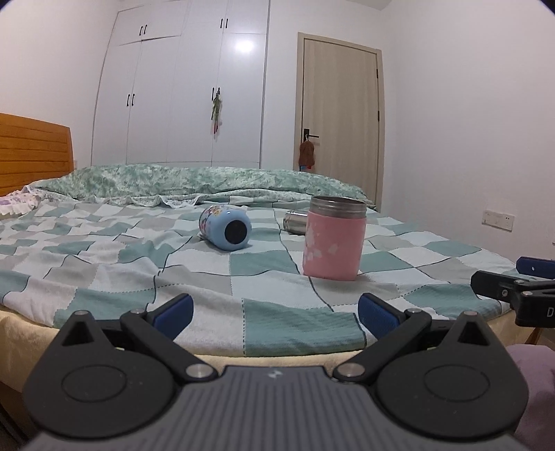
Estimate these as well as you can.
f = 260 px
Give me the depth of the bed at <104, 249>. Tell me briefly. -> 0.38 m, roughly.
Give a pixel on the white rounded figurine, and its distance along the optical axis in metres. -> I can't find the white rounded figurine in this picture.
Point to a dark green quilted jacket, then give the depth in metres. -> I don't see the dark green quilted jacket anywhere in the frame.
Compute the depth of the spot at pixel <88, 156> in camera coordinates. Tell me briefly. -> Maybe 1.92 m.
